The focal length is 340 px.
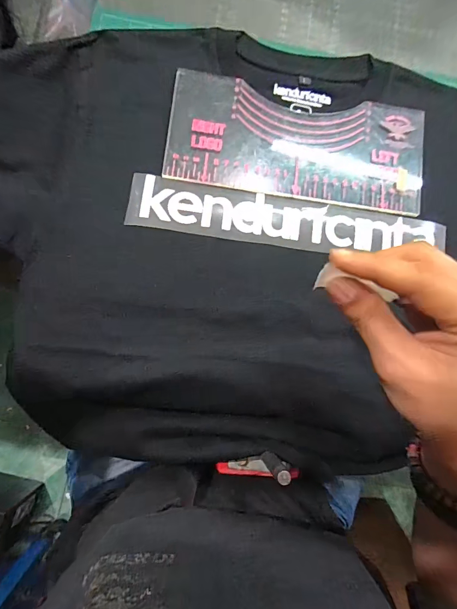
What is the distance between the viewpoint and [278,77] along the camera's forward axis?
13.90 inches

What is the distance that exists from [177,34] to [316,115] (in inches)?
6.49

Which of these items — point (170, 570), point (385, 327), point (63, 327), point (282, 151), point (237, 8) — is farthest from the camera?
point (237, 8)

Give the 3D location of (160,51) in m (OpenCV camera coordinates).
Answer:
(-0.068, -0.252, 0.342)

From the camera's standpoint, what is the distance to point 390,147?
35.1 centimetres

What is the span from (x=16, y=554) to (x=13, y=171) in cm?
117.6

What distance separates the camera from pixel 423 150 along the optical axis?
1.167 feet

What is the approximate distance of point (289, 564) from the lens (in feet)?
0.855

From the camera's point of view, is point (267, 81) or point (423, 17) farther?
point (423, 17)

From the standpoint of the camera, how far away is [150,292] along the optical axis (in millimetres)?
310

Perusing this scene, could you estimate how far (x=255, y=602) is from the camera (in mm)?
222

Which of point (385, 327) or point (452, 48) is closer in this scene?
point (385, 327)

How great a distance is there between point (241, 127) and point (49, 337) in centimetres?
26.8

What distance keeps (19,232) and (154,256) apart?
0.120 meters

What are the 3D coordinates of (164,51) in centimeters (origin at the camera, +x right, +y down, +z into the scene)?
(-6.4, -25.3, 34.3)

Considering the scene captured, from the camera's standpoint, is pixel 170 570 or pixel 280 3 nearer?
pixel 170 570

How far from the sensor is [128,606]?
20.9 cm

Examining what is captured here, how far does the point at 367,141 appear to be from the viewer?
35.0 centimetres

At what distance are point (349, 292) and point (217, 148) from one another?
0.216 meters

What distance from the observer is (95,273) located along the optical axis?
302 mm

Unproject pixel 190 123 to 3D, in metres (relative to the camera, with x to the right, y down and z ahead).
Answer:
(-0.037, -0.177, 0.333)

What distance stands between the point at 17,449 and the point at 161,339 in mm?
1130

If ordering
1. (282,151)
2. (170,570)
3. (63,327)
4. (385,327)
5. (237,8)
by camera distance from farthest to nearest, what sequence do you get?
(237,8)
(282,151)
(63,327)
(170,570)
(385,327)
